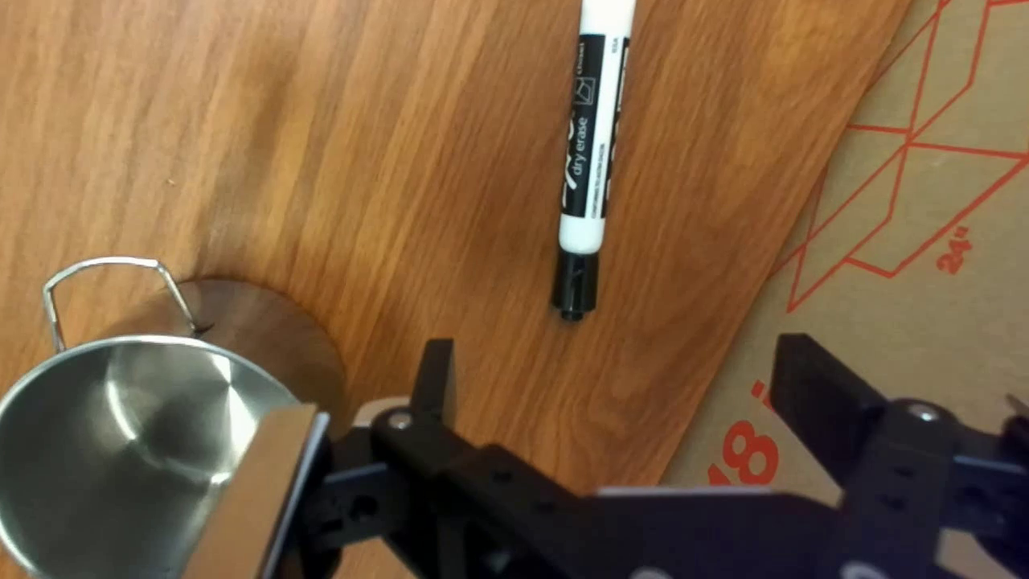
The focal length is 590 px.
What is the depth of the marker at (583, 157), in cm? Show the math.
Physical span ≈ 1.7 cm
Edges: (567, 156), (612, 161)
Span in pixels = √((612 - 567)² + (161 - 156)²) = 45 px
Depth = focal length × physical span / span in pixels = 590 × 1.7 / 45 = 22.3 cm
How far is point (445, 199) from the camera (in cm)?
22.3
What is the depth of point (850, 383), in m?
0.13
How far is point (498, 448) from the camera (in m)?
0.10
